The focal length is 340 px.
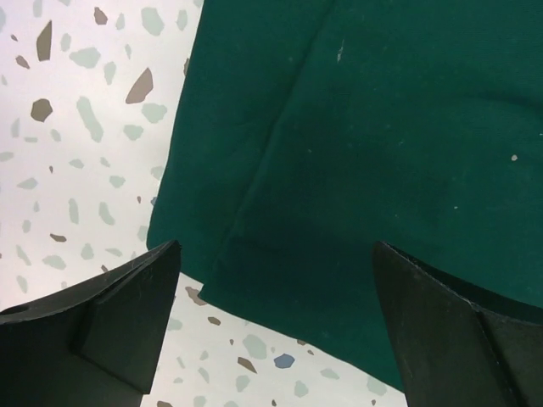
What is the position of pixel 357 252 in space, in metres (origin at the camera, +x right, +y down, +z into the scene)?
(0.047, 0.026, 0.196)

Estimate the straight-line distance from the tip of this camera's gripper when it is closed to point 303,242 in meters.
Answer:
0.052

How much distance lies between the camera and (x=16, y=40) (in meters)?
0.224

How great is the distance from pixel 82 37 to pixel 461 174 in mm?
247

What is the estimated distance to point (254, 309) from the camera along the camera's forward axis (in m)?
0.217

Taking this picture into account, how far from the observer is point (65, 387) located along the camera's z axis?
70mm

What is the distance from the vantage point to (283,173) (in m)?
0.189

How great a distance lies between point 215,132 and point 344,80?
0.076 m

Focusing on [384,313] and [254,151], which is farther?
[254,151]

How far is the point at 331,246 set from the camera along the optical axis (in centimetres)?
19.8

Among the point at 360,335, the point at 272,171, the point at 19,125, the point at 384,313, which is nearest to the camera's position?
the point at 384,313

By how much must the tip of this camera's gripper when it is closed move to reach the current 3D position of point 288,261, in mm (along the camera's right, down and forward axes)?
(7, 14, 54)

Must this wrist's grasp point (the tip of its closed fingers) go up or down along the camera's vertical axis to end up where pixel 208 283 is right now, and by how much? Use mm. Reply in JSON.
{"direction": "down", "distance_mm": 30}

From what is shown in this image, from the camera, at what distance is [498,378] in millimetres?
64

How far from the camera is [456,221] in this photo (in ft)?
0.607

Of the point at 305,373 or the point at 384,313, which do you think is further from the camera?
the point at 305,373

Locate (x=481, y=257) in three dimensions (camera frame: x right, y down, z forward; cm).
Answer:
(11.6, 2.8, 18.9)

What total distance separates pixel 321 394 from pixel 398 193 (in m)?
0.166

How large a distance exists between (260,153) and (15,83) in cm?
18.9

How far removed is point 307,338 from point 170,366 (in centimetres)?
12.5

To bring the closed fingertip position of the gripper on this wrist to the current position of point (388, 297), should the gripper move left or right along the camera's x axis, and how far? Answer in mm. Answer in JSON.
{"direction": "right", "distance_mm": 43}

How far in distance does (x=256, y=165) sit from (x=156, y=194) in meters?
0.086

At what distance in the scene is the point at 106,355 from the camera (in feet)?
0.280

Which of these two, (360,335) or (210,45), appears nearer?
(210,45)

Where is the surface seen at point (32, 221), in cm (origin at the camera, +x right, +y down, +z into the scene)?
(-19.1, 1.0, 25.7)

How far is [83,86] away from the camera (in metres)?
0.223

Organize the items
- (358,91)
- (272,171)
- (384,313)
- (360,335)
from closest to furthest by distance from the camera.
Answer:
(384,313), (358,91), (272,171), (360,335)
